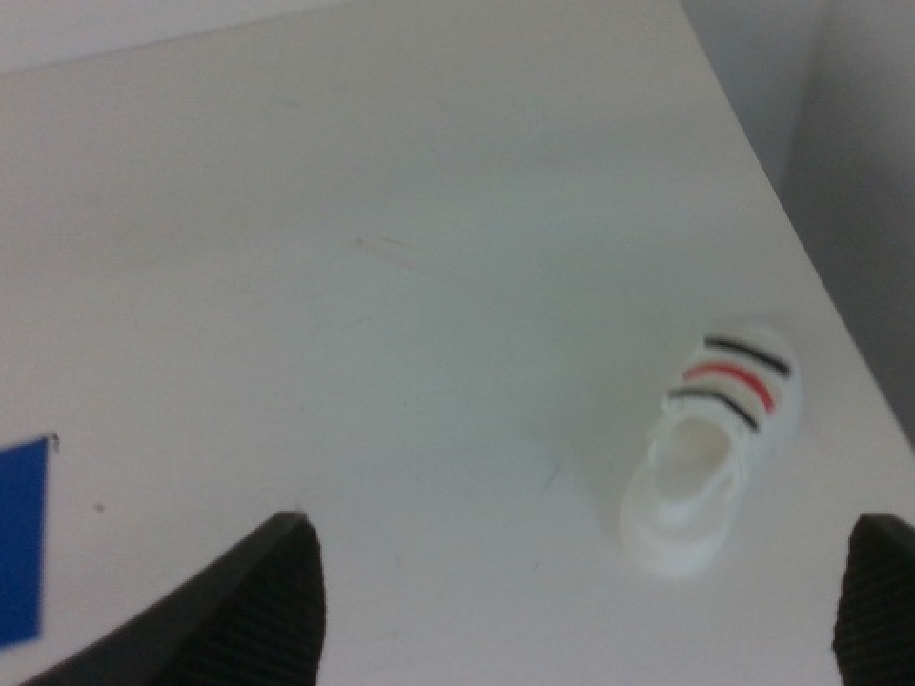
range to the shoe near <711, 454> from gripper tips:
0.246 m.
